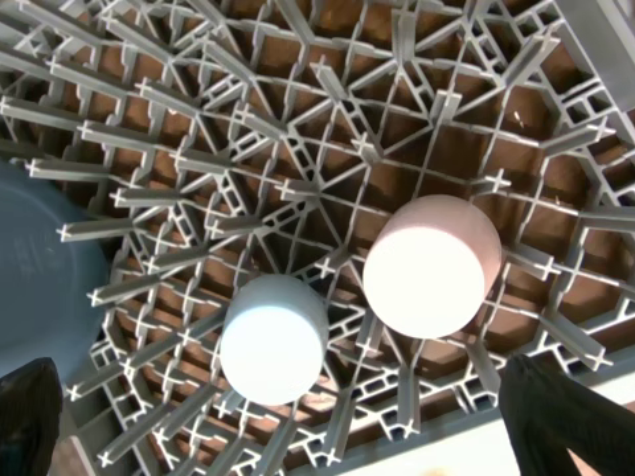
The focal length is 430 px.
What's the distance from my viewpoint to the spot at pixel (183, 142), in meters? 0.347 m
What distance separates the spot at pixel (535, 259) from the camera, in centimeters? 25.6 cm
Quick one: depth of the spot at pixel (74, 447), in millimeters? 342 mm
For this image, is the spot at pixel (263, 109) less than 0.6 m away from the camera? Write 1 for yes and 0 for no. 1
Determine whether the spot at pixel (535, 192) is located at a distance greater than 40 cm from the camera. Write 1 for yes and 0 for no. 0
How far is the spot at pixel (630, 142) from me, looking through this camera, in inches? 11.1 in
